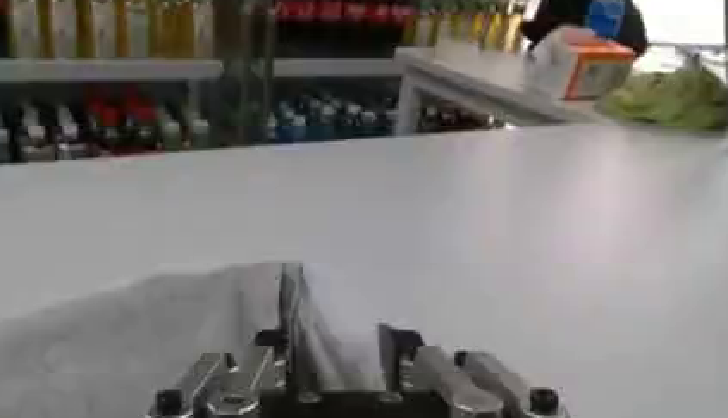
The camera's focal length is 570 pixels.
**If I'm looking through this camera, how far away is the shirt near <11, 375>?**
Somewhere near 0.241 meters.

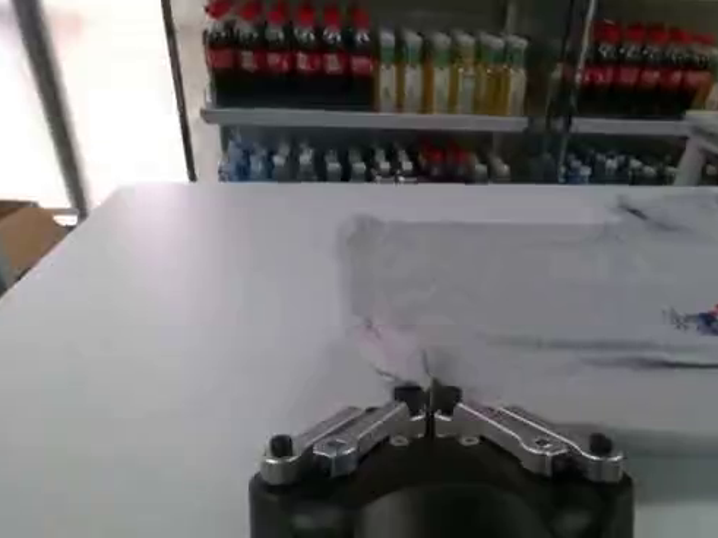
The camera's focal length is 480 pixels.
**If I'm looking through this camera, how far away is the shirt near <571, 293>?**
Somewhere near 0.403 meters.

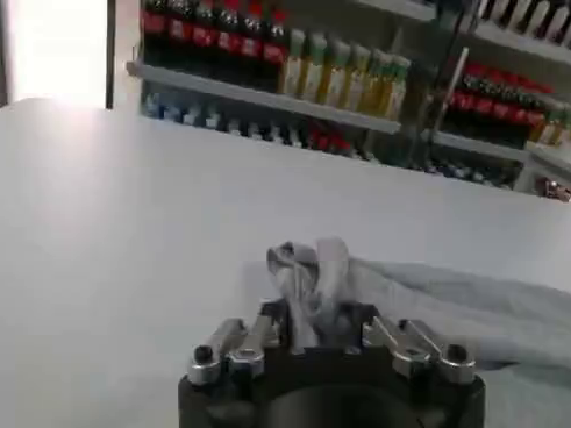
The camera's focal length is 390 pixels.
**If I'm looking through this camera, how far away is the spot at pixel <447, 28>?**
Somewhere near 1.132 meters.

